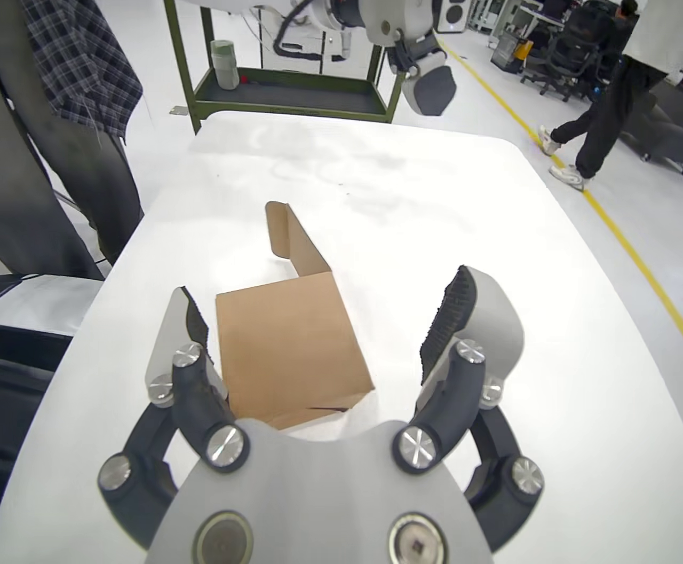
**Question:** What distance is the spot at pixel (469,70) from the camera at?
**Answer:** Around 341 cm

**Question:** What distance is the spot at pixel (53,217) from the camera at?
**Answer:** Around 54 cm

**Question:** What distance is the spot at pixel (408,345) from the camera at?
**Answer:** Around 24 cm

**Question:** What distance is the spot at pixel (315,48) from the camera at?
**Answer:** Around 141 cm

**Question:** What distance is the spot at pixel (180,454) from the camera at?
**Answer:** Around 18 cm

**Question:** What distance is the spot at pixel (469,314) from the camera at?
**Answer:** Around 8 cm

